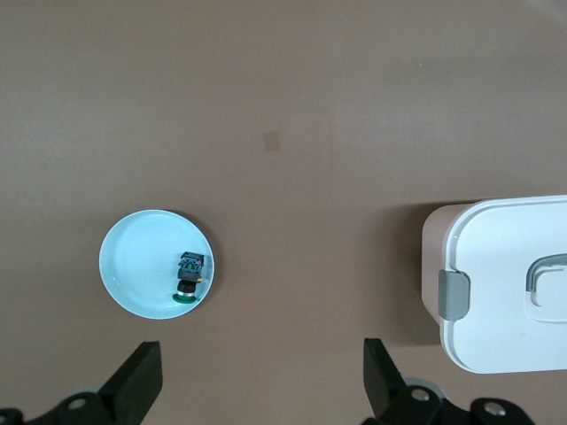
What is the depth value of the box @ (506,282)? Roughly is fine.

It's 43 centimeters away.

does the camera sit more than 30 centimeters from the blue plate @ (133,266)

Yes.

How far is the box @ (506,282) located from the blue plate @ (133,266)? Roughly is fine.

Approximately 55 centimeters.

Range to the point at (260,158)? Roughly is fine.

The depth is 55 centimeters.

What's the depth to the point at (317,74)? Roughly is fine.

Depth: 53 centimeters.

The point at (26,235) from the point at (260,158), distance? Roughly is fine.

Roughly 40 centimeters.

